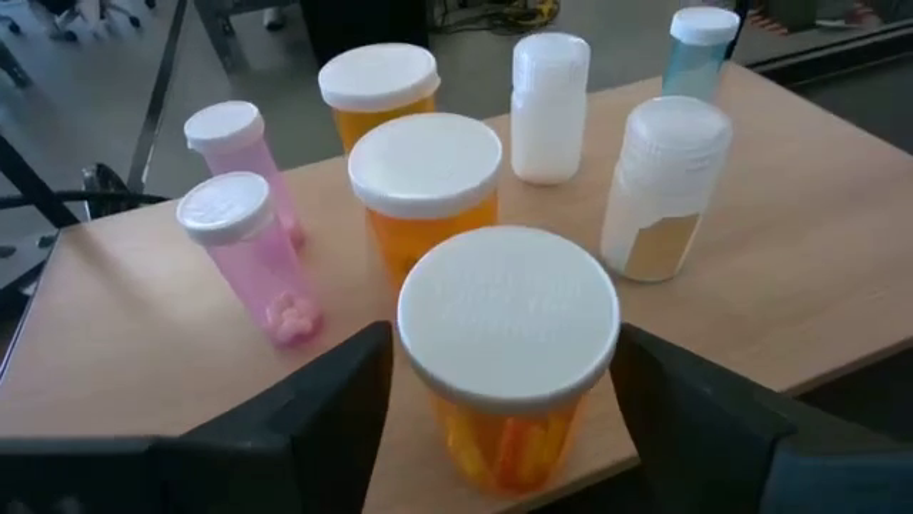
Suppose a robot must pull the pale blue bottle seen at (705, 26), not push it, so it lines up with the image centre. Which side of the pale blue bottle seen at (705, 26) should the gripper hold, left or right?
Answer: left
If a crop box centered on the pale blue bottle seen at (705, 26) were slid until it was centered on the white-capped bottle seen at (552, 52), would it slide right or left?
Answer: left
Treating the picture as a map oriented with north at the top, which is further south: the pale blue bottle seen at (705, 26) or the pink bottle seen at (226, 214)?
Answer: the pink bottle
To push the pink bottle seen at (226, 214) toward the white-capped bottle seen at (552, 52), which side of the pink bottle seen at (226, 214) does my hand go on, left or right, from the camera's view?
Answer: left
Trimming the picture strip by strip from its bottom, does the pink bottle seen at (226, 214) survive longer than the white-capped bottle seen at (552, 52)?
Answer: no
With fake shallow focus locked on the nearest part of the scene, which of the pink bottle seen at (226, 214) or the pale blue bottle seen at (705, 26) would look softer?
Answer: the pale blue bottle
